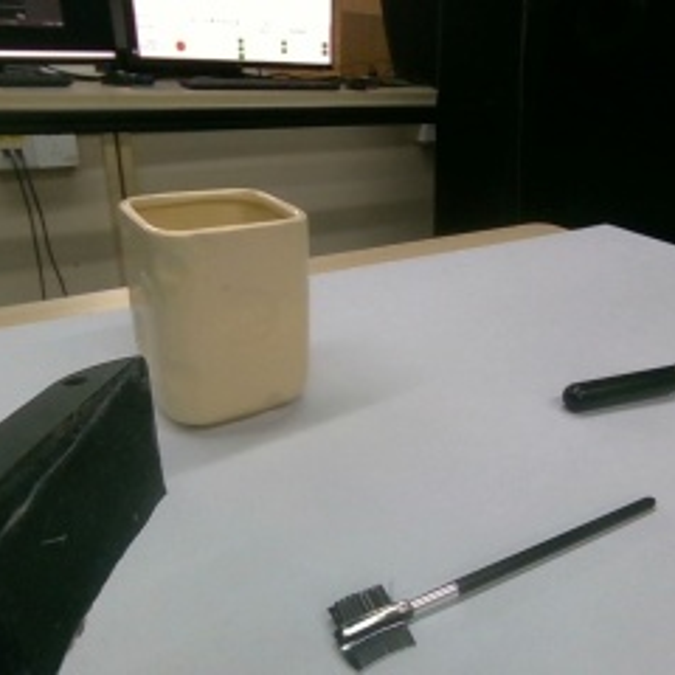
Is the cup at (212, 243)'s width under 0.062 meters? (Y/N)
N

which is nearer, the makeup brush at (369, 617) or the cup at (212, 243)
The makeup brush

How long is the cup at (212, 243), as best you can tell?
13.1 centimeters

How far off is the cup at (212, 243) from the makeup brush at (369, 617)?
17.4 centimeters

